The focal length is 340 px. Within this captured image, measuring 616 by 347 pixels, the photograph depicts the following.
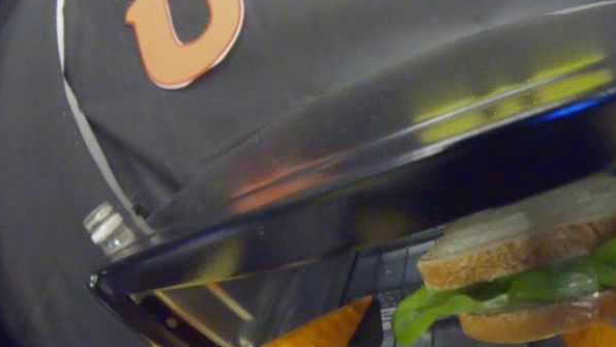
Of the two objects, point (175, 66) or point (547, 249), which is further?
point (175, 66)

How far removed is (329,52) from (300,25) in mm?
74

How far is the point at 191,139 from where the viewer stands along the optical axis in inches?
25.43

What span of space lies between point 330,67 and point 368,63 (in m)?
0.060

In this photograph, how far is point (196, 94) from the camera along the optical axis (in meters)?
0.602

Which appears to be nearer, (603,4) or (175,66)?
(603,4)

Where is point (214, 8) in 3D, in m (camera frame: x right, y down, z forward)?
(-0.205, -0.325, 0.525)

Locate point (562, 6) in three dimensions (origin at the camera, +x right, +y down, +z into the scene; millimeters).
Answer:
(329, -282, 309)

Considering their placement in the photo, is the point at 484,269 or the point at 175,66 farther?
the point at 175,66

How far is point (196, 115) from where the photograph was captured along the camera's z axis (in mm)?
620

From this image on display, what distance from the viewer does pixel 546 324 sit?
0.071 meters

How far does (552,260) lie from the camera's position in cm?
7.5

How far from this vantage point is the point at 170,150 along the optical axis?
0.678 m

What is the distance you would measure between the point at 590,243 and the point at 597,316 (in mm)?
28

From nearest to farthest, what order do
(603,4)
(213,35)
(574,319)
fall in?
(574,319), (603,4), (213,35)

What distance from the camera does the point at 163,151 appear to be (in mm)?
687

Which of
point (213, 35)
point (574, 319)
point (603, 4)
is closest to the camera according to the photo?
point (574, 319)

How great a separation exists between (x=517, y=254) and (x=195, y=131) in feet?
2.092

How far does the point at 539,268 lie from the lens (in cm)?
7.6

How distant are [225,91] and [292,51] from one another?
0.153 m

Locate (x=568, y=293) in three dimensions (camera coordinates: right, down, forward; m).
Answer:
(0.071, 0.042, 0.068)

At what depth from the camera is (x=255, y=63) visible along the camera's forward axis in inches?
21.19

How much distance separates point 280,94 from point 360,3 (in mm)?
208
